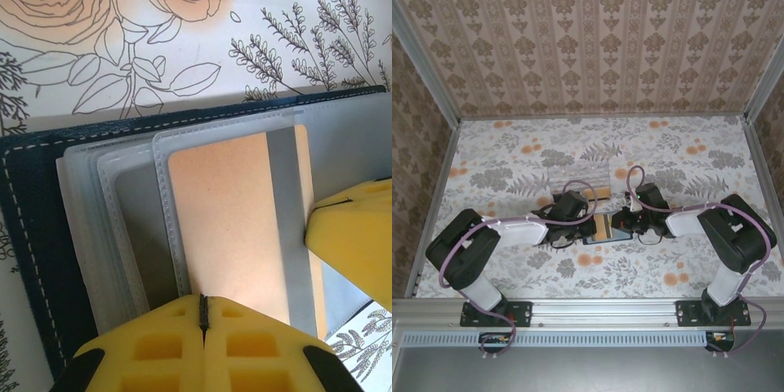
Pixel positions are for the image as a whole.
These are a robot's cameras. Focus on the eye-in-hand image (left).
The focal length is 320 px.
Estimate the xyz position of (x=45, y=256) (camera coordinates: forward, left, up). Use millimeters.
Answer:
(78, 37, -15)

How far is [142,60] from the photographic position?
9.2 centimetres

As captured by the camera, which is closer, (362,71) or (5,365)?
(5,365)

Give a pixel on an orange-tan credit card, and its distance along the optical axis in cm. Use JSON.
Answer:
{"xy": [235, 221], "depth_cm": 9.9}

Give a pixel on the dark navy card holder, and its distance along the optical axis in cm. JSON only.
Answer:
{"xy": [24, 221], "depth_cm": 7.5}

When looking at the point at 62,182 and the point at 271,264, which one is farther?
the point at 271,264

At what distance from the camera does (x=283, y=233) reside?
0.111 meters

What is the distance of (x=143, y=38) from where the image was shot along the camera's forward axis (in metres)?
0.092

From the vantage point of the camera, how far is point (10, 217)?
0.075 metres

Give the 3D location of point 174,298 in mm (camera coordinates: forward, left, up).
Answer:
(91, 6, -29)

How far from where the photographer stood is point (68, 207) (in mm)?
77

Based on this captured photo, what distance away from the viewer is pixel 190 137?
0.291 ft

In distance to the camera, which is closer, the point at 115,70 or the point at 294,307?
the point at 115,70

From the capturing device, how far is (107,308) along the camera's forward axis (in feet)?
0.270

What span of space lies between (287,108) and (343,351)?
0.124 m

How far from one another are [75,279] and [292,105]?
94 mm

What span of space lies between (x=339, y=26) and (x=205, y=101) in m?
0.078

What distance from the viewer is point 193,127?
9.0 cm

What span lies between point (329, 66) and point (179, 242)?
0.101 meters
